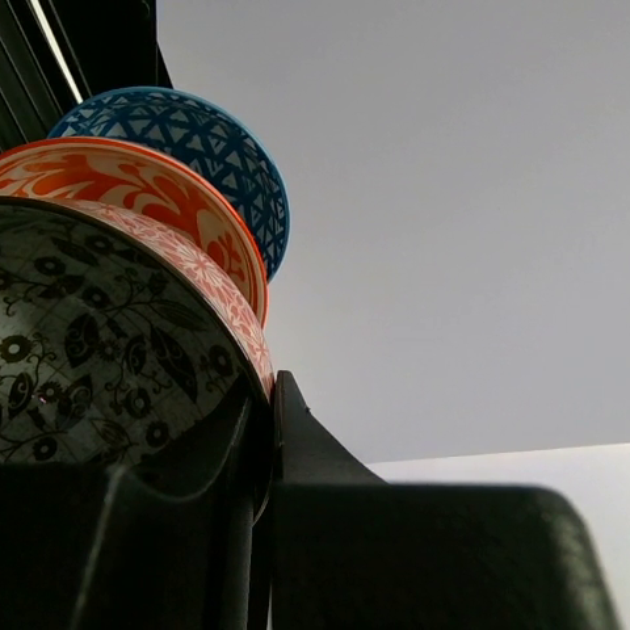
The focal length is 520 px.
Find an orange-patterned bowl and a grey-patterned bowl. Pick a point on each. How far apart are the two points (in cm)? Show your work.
Orange-patterned bowl: at (127, 176), depth: about 17.8 cm
Grey-patterned bowl: at (51, 334), depth: about 16.7 cm
Gap in the image plane: about 5.9 cm
Depth gap = 17.8 - 16.7 = 1.1 cm
Distance = sqrt(gap in the image plane^2 + depth gap^2) = sqrt(5.9^2 + 1.1^2) = 6.0 cm
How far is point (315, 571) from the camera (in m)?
0.030
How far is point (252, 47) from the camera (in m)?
0.391
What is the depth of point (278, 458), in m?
0.084
